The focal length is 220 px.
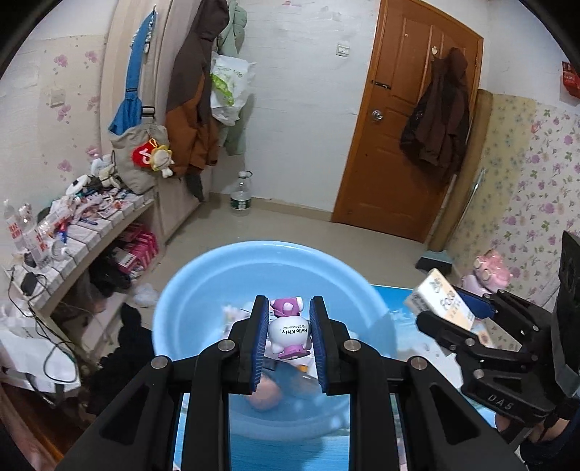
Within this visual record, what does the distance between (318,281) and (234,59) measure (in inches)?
46.58

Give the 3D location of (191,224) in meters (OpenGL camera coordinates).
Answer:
(-0.677, 0.144, -1.436)

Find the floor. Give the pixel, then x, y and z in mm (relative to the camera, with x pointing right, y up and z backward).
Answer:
(241, 228), at (-324, 118, -1499)

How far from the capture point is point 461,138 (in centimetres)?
105.4

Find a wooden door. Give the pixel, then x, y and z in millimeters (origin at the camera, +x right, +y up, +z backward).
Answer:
(382, 157), at (667, 634, -1416)

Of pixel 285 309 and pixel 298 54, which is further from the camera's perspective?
pixel 298 54

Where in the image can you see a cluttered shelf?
(73, 232)

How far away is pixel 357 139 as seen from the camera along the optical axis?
1.371 metres

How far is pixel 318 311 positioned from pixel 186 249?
129.3 centimetres

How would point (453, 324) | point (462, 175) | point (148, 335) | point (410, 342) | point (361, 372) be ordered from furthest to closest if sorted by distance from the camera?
point (462, 175) → point (148, 335) → point (410, 342) → point (453, 324) → point (361, 372)

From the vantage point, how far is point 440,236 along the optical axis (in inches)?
59.89

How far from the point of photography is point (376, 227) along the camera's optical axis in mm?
1748

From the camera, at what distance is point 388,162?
1431 mm

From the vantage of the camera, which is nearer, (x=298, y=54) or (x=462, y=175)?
(x=298, y=54)

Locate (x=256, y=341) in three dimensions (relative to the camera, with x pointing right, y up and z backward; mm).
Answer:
(-13, -37, -81)

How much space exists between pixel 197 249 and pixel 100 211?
0.657 metres

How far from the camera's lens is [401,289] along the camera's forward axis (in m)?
0.425

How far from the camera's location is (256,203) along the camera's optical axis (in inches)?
67.91

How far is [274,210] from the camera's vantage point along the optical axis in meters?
1.749

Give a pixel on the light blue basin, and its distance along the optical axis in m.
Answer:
(203, 290), 0.265 m

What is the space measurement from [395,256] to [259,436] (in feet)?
5.378
